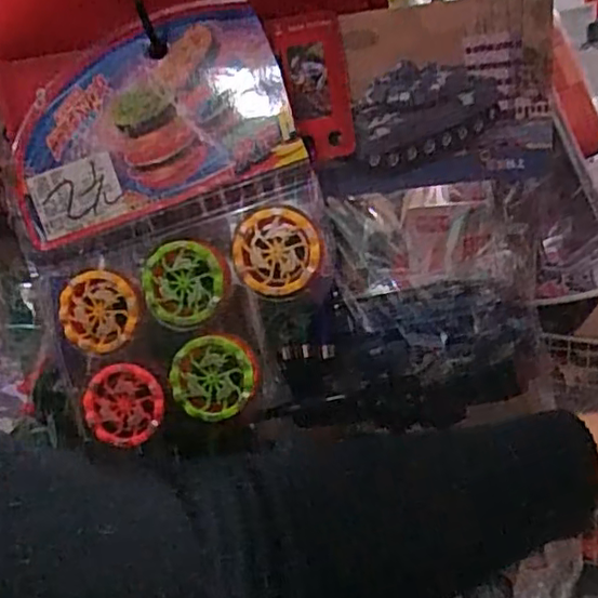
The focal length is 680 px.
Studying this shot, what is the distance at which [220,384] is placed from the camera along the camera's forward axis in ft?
1.116

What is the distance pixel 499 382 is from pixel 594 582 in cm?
20.8

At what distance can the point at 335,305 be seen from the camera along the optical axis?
0.359 metres

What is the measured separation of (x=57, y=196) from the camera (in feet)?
1.185

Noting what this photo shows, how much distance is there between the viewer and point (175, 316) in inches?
13.78

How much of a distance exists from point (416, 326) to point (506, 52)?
0.144 m

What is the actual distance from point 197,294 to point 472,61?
178mm

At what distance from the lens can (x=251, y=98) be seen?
0.335 m

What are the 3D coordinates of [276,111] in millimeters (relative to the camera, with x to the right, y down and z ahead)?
(-11, -91, 334)

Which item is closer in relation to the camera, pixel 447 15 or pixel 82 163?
pixel 447 15

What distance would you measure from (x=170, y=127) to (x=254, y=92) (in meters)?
0.047

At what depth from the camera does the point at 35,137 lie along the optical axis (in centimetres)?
35.9

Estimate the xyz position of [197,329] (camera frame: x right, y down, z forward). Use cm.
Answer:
(-5.2, 1.5, 35.0)

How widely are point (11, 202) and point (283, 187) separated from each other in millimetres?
151

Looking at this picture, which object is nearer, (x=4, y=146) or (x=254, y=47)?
(x=254, y=47)

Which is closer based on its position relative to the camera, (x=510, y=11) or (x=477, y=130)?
(x=510, y=11)

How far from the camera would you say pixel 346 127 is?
1.147 ft

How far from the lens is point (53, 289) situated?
1.251 ft

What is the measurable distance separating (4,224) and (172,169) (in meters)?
0.109

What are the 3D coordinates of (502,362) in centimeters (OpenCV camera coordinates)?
(11.2, 3.5, 36.6)

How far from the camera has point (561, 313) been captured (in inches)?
17.42
